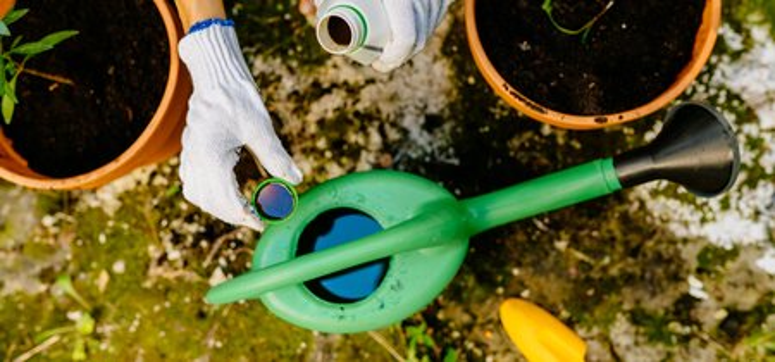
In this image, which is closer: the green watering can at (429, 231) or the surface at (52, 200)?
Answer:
Looks like the green watering can at (429, 231).
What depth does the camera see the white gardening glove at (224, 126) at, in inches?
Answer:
Its depth is about 43.0 inches.
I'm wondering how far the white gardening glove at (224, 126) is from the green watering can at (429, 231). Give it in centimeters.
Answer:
Around 20.6 centimeters.
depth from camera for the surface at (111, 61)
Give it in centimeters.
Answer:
121.2 centimeters, roughly.
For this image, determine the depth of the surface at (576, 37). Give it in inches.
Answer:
Approximately 47.3 inches.
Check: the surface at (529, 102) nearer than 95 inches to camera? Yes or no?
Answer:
Yes
